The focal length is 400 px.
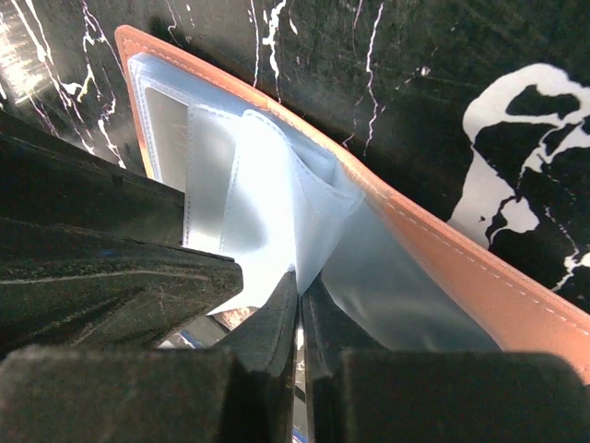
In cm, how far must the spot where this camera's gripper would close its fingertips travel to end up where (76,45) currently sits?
13.3

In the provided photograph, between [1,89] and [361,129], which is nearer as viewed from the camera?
[361,129]

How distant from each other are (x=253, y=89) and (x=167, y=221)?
2.13 inches

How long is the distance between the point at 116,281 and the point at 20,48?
0.18 m

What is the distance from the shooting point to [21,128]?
0.337 ft

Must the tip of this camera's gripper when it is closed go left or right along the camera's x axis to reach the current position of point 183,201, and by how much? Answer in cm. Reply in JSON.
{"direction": "left", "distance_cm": 4.0}

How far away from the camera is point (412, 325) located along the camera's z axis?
0.12 metres

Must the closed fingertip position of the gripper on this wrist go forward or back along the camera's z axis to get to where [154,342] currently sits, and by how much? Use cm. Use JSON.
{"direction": "back", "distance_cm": 2.9}

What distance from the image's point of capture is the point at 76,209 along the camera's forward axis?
0.11m

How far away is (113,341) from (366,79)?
0.09 metres

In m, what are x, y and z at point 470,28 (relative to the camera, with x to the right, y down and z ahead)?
(0.031, -0.034, 0.069)

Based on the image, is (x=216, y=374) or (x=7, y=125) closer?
(x=216, y=374)

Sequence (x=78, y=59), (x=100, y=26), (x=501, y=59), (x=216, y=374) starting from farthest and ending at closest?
(x=78, y=59) → (x=100, y=26) → (x=501, y=59) → (x=216, y=374)

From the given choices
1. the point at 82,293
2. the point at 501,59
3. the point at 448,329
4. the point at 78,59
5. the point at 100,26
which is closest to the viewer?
the point at 501,59

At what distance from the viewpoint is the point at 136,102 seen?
0.466 feet

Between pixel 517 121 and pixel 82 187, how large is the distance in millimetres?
106

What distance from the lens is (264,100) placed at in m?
0.11

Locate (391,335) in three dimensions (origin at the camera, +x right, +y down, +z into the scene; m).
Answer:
(0.031, 0.036, 0.125)

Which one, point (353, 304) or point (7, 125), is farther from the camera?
point (353, 304)

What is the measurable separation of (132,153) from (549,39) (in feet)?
0.58

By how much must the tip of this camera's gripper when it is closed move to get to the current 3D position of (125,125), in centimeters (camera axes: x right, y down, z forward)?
(-7.8, -6.4, 3.2)

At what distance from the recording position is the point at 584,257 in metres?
0.08

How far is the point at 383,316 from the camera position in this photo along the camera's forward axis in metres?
0.12

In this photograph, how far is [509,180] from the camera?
8.0cm

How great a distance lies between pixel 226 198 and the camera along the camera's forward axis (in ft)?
0.44

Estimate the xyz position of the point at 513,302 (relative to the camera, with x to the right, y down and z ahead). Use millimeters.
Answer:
(52, 19, 92)

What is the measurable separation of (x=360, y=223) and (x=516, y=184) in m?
0.04
